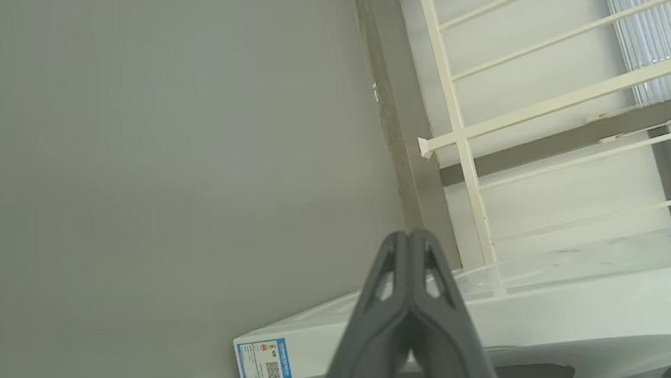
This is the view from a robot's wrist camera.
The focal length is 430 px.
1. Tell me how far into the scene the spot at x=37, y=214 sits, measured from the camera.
57.9 centimeters.
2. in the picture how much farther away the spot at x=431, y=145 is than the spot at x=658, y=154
29.9 centimeters.
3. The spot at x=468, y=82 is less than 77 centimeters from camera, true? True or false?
False.
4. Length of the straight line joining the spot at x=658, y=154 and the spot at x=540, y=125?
32.0 centimeters.
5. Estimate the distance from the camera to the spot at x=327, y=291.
95.9 centimeters.
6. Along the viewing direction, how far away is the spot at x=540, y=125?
113.1 centimeters.
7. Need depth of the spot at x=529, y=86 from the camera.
110.9 centimeters.
